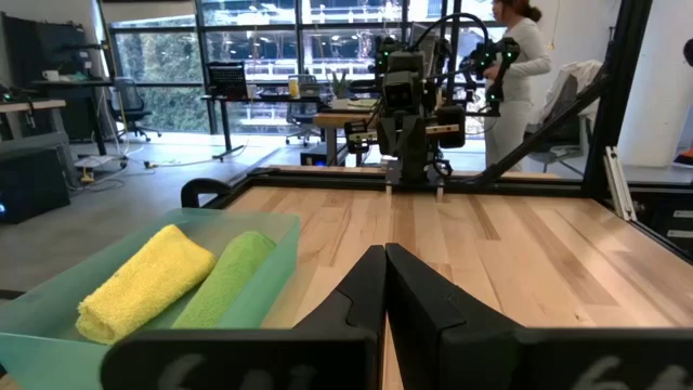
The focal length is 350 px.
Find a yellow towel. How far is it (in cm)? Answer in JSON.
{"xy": [171, 263], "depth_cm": 38.2}
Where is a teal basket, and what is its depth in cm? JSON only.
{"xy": [51, 358], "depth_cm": 24.7}
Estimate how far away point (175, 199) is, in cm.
277.3
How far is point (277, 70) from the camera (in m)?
3.893
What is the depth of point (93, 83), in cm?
320.3
